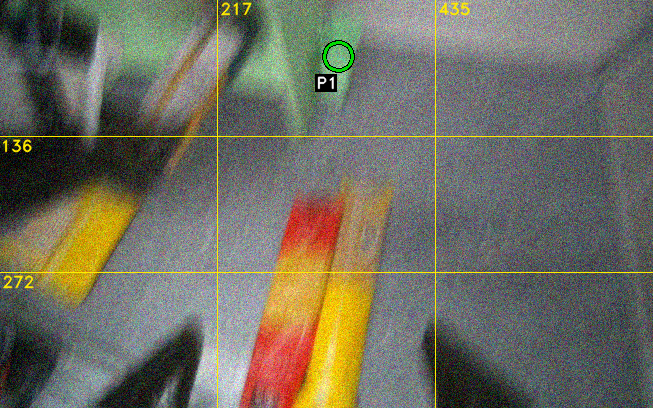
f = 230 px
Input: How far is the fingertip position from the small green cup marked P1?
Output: 0.392 m
